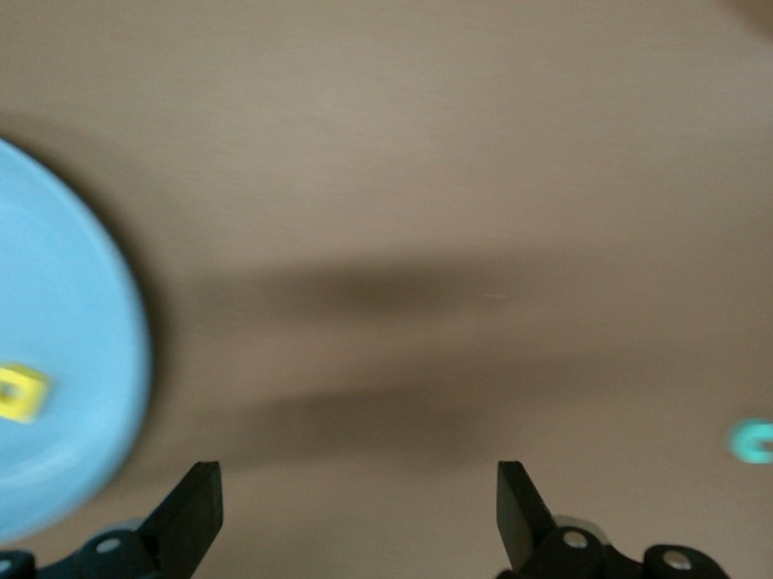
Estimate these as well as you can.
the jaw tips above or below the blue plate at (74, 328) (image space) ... below
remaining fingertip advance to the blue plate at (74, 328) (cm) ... 6
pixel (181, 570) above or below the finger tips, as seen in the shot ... below
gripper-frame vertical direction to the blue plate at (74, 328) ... up
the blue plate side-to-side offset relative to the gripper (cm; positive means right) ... -14
